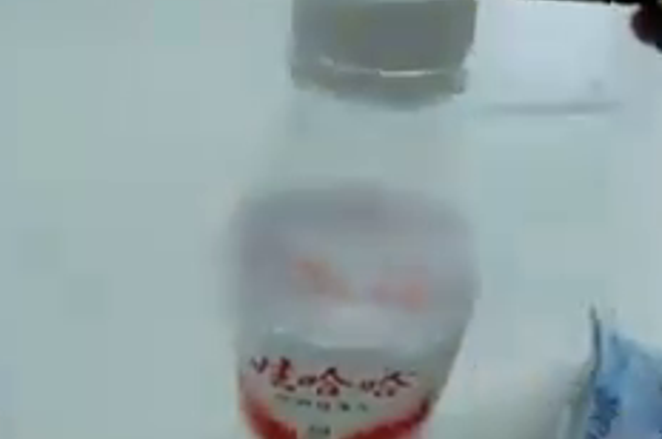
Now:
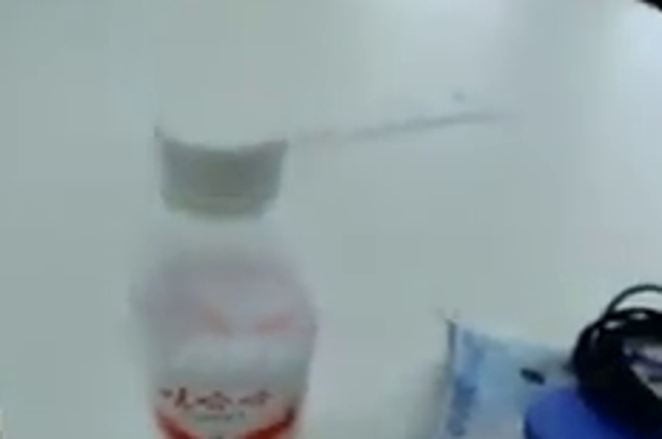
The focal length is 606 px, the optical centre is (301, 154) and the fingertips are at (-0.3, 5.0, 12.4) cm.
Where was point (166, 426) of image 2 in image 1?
[253, 412]
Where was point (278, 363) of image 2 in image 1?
[413, 342]
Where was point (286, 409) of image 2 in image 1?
[420, 403]
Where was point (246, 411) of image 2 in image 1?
[367, 402]
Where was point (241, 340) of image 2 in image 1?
[362, 308]
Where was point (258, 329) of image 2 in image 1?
[386, 296]
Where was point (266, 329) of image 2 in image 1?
[398, 297]
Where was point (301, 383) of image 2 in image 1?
[443, 371]
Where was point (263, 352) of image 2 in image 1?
[394, 325]
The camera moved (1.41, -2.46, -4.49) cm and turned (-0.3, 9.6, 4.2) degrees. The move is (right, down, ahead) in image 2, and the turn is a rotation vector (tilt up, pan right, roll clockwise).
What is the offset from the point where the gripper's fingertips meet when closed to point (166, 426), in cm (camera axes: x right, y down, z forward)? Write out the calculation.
Same point in image 1: (253, 412)
Lens distortion: too large to triangulate
Depth ≈ 17.9 cm
Right of the camera ≈ -4.4 cm
Down from the camera ≈ 8.8 cm
Offset = (right, down, depth) - fingertips = (-4.4, 8.8, 17.9) - (-0.3, 5.0, 12.4) = (-4.1, 3.8, 5.5) cm
Would closing now pinch that exact spot? no
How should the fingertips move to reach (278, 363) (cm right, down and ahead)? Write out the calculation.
Same point in image 1: (413, 342)
Lens distortion: too large to triangulate
Depth ≈ 16.6 cm
Right of the camera ≈ -0.7 cm
Down from the camera ≈ 6.0 cm
Offset = (right, down, depth) - fingertips = (-0.7, 6.0, 16.6) - (-0.3, 5.0, 12.4) = (-0.4, 1.0, 4.2) cm
Would closing now pinch that exact spot? no
